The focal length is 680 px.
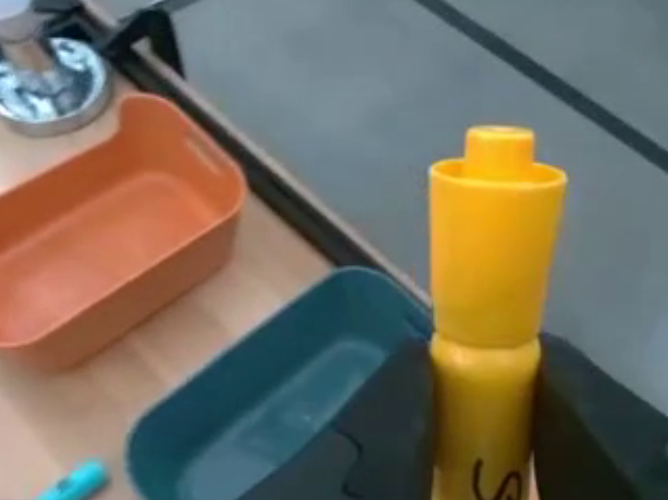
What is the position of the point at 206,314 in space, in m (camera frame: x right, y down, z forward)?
(-0.096, 0.050, 0.536)

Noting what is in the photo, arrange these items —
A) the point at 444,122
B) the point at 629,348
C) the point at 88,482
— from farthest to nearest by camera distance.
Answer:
the point at 444,122 > the point at 629,348 > the point at 88,482

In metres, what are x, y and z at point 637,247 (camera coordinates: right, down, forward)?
(0.784, -0.006, 1.669)

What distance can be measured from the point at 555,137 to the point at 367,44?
0.630 m

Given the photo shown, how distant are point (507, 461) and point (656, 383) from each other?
154.6cm

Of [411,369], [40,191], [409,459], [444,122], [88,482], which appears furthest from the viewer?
[444,122]

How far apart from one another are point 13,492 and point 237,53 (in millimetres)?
1715

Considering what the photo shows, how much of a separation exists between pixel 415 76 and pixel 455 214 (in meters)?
1.983

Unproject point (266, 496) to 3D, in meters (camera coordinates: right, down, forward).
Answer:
(-0.006, 0.022, 0.061)

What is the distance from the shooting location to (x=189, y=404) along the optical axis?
437 mm

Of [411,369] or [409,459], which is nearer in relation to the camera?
[409,459]

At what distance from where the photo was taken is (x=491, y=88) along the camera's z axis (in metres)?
1.985

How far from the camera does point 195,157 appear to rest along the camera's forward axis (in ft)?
1.849

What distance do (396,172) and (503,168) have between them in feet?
5.581

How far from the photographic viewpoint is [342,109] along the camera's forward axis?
189.8 centimetres

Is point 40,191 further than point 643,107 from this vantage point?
No

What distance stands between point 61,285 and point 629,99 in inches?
74.04

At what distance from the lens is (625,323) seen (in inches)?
60.42

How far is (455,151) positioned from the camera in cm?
183.2

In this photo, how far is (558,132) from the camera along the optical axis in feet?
6.202

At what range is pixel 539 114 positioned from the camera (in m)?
1.931

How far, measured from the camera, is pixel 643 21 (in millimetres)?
2207

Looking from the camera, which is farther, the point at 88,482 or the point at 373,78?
the point at 373,78
